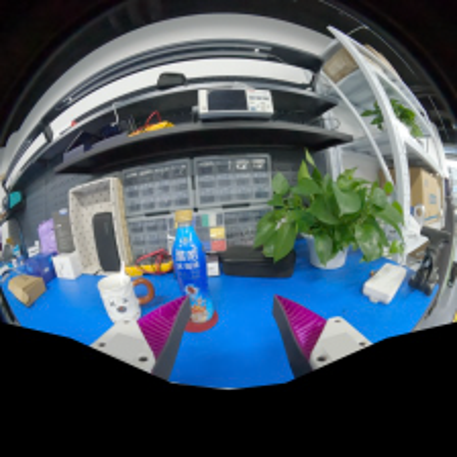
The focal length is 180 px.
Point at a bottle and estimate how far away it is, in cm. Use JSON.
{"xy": [188, 260], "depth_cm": 28.2}
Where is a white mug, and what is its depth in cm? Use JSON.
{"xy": [117, 296], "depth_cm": 27.1}
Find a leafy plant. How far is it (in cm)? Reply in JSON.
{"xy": [345, 211], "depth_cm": 24.7}
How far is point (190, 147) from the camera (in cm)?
66.7
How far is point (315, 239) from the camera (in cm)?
35.6
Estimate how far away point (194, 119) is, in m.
0.483
